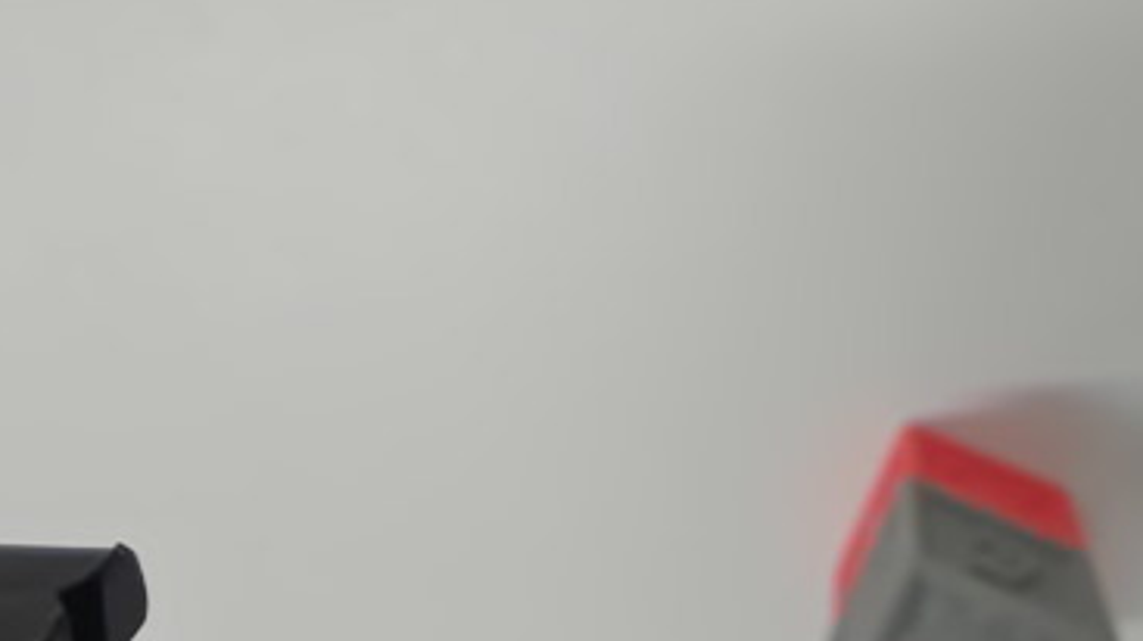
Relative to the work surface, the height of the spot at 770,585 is 0.0 cm.
